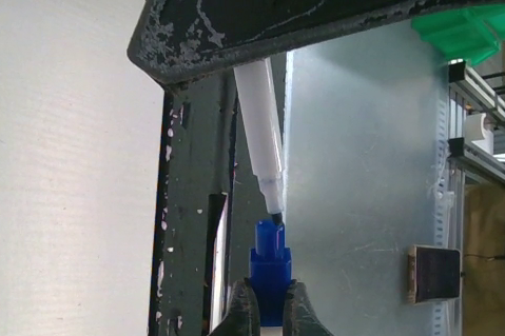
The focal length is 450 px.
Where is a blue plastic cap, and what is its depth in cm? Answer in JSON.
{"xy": [269, 255], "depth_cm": 13.5}
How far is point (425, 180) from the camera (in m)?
0.641
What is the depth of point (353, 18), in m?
0.093
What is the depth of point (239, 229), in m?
0.369
